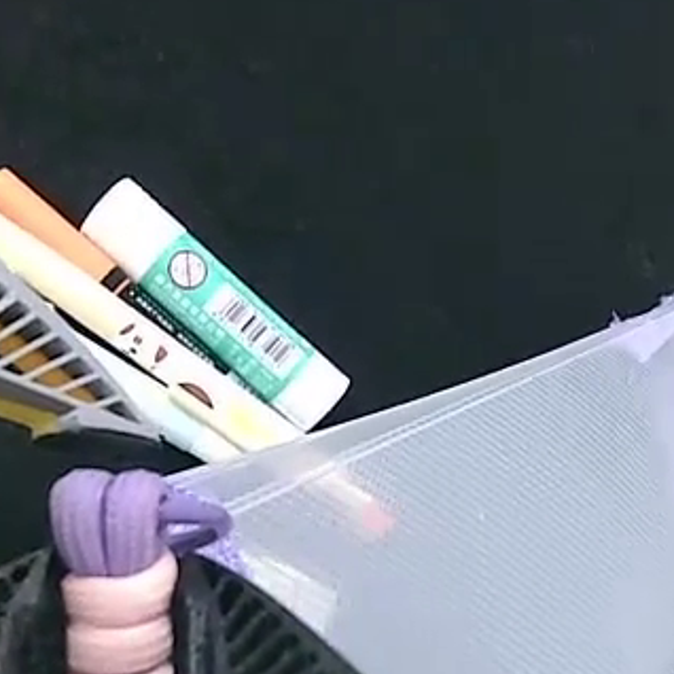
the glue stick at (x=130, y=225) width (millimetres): 19
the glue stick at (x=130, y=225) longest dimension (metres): 0.08
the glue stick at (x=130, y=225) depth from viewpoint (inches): 10
